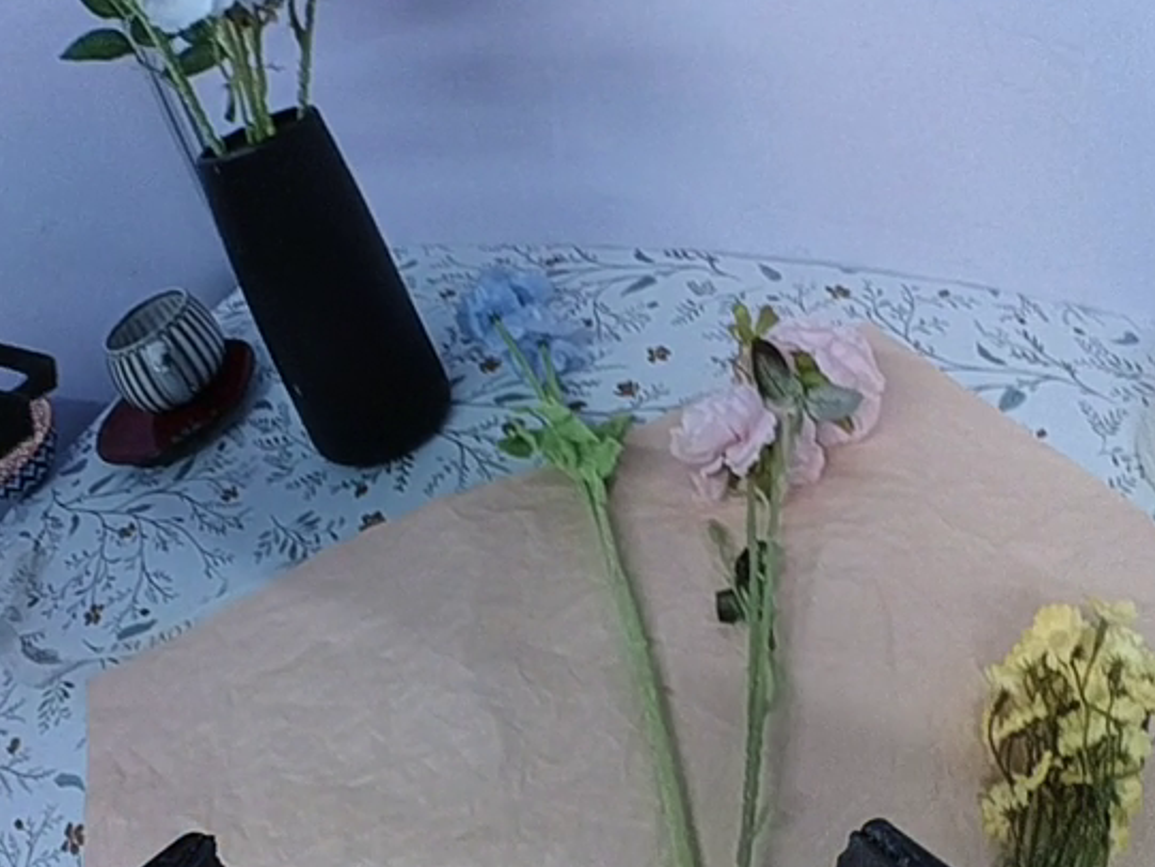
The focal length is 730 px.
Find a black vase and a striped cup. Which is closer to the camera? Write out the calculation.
Black vase: at (334, 312), depth ≈ 37.7 cm
Striped cup: at (167, 344), depth ≈ 50.4 cm
Comparison: 37.7 < 50.4
Answer: black vase
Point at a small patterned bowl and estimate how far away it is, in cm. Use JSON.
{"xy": [16, 477], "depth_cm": 52.1}
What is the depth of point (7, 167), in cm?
52.0
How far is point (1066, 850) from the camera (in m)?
0.181
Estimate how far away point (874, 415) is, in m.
0.354
